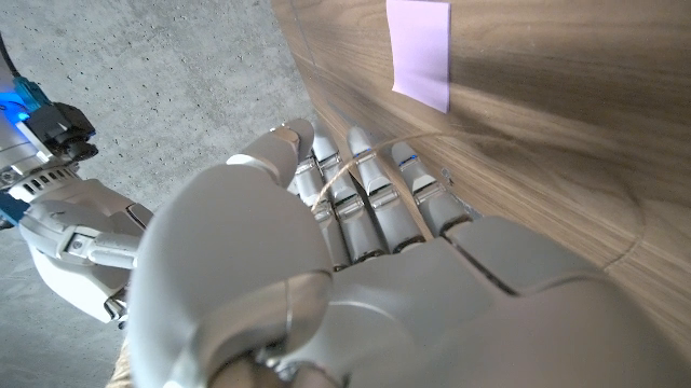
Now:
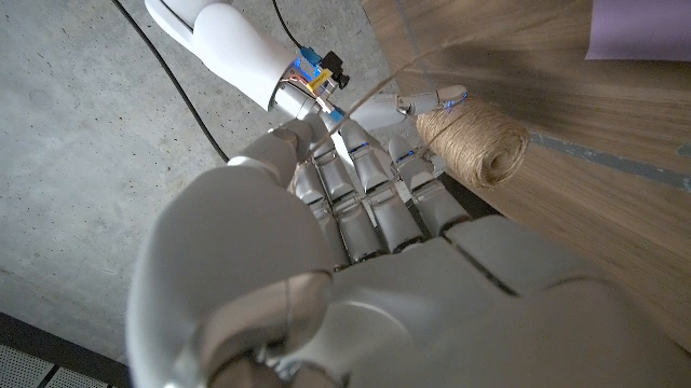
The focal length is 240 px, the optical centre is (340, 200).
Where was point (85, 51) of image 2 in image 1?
out of view
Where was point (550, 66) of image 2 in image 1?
[381, 88]
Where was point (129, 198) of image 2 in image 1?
out of view
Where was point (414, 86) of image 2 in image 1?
[309, 76]
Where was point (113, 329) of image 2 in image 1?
out of view
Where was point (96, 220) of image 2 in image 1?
out of view
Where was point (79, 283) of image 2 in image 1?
out of view
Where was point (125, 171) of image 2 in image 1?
out of view
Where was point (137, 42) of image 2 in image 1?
out of view
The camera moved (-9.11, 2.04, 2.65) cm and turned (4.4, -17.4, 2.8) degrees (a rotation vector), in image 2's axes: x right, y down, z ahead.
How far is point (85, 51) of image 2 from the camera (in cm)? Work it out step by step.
Same point in image 1: out of view, so can't triangulate
Depth ≈ 59.1 cm
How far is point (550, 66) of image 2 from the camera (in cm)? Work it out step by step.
Same point in image 1: (381, 88)
Lens distortion: small, but non-square pixels can throw off triangulation
Depth ≈ 26.3 cm
